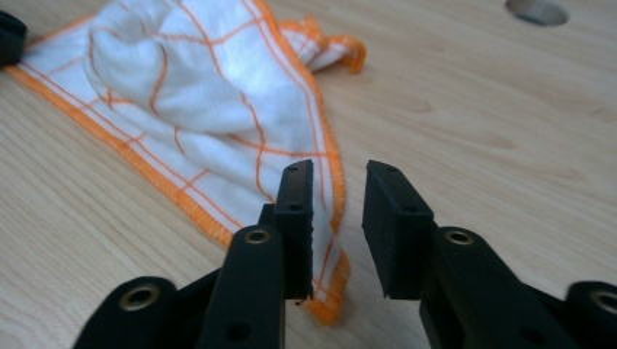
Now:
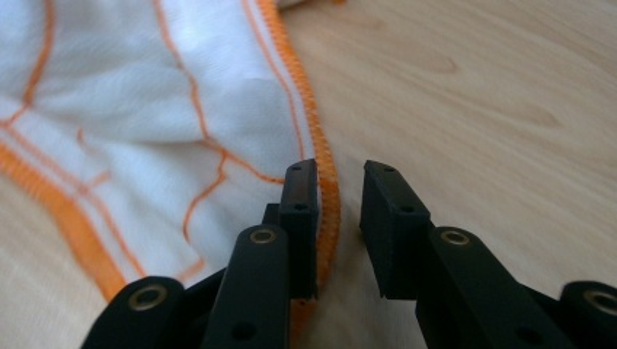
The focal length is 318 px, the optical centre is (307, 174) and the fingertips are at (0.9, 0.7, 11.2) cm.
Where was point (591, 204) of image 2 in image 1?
[542, 205]
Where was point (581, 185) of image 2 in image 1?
[533, 191]
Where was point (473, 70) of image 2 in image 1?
[444, 109]
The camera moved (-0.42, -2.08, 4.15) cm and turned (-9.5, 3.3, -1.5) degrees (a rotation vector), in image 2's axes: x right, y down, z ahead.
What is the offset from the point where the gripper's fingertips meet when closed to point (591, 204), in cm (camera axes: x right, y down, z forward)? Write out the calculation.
Match in image 1: (542, 205)
Lens distortion: small
Corrected for the turn = (542, 205) rotated by (9.5, -3.3, 1.5) degrees = (514, 158)
Parallax in x = 514 - 591 = -77 px
Pixels from centre = 514 - 307 = 207 px
Depth = (focal length × move right - pixels from centre × move ahead) / parallax = (318 × (-0.42) - 207 × 4.15) / (-77) = (-133.56 - 859.05) / (-77) = -992.61 / (-77) = 12.9 cm
Right of the camera = (x - centre x) × depth / focal length = (591 - 307) × 12.9 / 318 = 11.5 cm
Down from the camera = (y - centre y) × depth / focal length = (204 - 174) × 12.9 / 318 = 1.2 cm
From the fingertips = (right, down, depth) - fingertips = (11.5, 1.2, 12.9) - (0.9, 0.7, 11.2) = (10.6, 0.5, 1.7) cm
Would the fingertips close on that exact spot? no
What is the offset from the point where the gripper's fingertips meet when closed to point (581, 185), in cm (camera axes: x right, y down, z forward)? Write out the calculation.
Match in image 1: (533, 191)
Lens distortion: small
Corrected for the turn = (533, 191) rotated by (9.5, -3.3, 1.5) degrees = (507, 144)
Parallax in x = 507 - 581 = -74 px
Pixels from centre = 507 - 307 = 200 px
Depth = (focal length × move right - pixels from centre × move ahead) / parallax = (318 × (-0.42) - 200 × 4.15) / (-74) = (-133.56 - 830) / (-74) = -963.56 / (-74) = 13.0 cm
Right of the camera = (x - centre x) × depth / focal length = (581 - 307) × 13.0 / 318 = 11.2 cm
Down from the camera = (y - centre y) × depth / focal length = (185 - 174) × 13.0 / 318 = 0.4 cm
From the fingertips = (right, down, depth) - fingertips = (11.2, 0.4, 13.0) - (0.9, 0.7, 11.2) = (10.3, -0.3, 1.8) cm
Would the fingertips close on that exact spot? no
